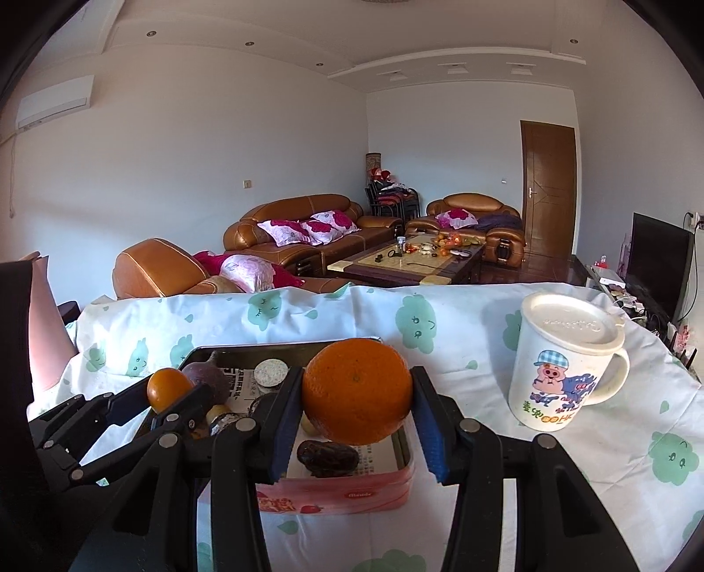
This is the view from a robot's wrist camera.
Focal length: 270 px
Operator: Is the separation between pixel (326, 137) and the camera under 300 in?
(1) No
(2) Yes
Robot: 2
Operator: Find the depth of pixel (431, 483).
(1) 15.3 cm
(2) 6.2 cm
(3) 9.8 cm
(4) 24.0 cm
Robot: 1
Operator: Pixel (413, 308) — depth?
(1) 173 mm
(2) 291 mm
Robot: 2
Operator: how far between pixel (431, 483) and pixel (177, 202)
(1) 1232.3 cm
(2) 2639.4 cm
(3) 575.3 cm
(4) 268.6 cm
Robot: 4
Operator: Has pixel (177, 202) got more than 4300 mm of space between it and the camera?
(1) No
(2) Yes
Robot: 1
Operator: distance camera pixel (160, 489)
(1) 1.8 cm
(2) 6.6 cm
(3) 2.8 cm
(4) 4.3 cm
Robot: 4
